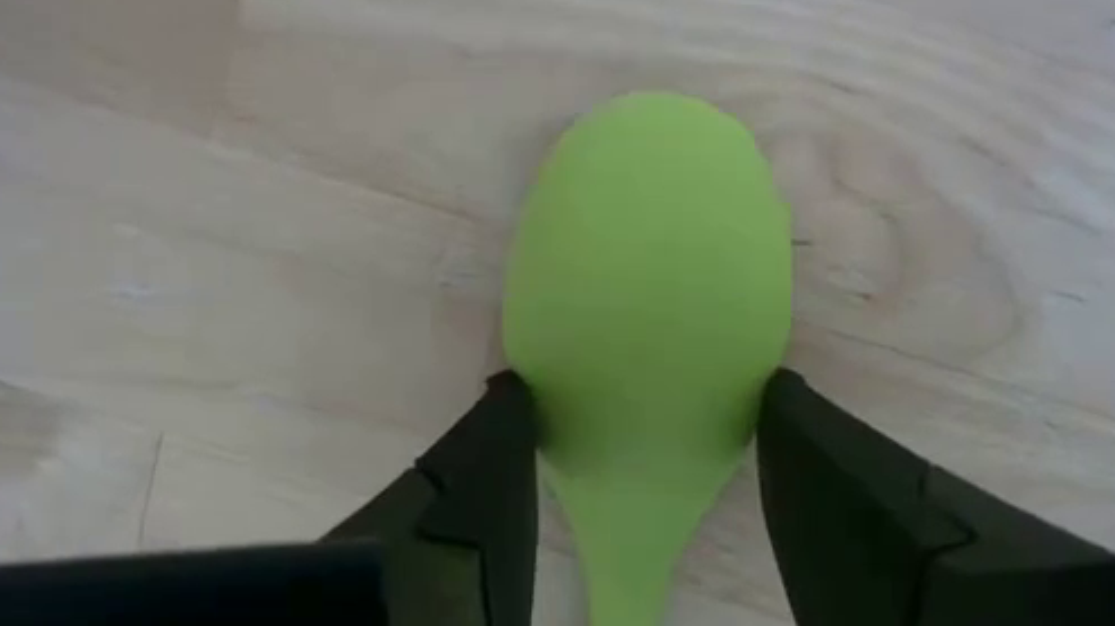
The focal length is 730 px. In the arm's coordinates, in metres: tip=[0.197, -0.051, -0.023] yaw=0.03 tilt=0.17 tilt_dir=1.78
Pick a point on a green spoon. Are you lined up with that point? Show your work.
Green spoon: pixel (647, 300)
Where the gripper would land: (648, 400)
Gap right in the picture ~ -0.001 m
Gap up in the picture ~ 0.017 m
Picture right, in the arm's axes = (cos(yaw), sin(yaw)) = (cos(0.03), sin(0.03)) = (1.000, 0.030)
Picture up, in the arm's axes = (-sin(yaw), cos(yaw)) = (-0.030, 1.000)
Move = gap right * picture right + gap up * picture up = -0.001 * (1.000, 0.030) + 0.017 * (-0.030, 1.000) = (-0.002, 0.017) m
New position = tip + move = (0.197, -0.051) + (-0.002, 0.017) = (0.195, -0.034) m
Distance to move = sqrt((-0.002)**2 + 0.017**2) = 0.017 m
Lined up (within 0.02 m)? 0.017 < 0.02, so yes
